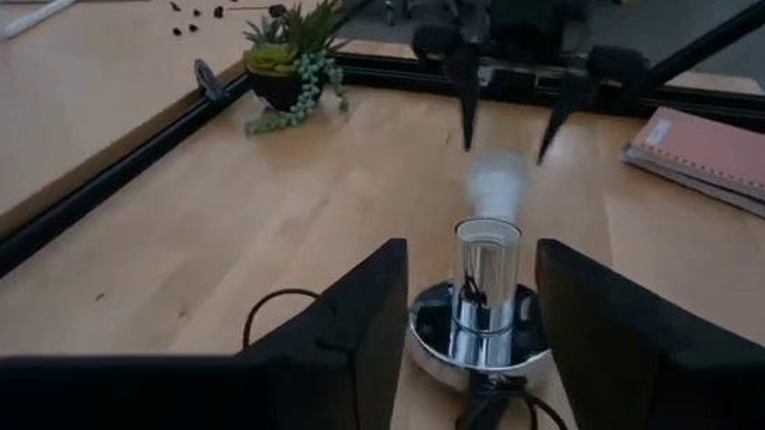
(1) Vertical misalignment, gripper frame, to the socket located at [483, 303]: how much and which way?
Solution: Down: 10.9 cm
(2) how far ahead of the gripper tips is the socket located at [483, 303] along its axis
Solution: Approx. 13.8 cm
(3) If I wanted my jaws lined up with the socket located at [483, 303], how far would I slide sideways?
Solution: Right: 2.3 cm
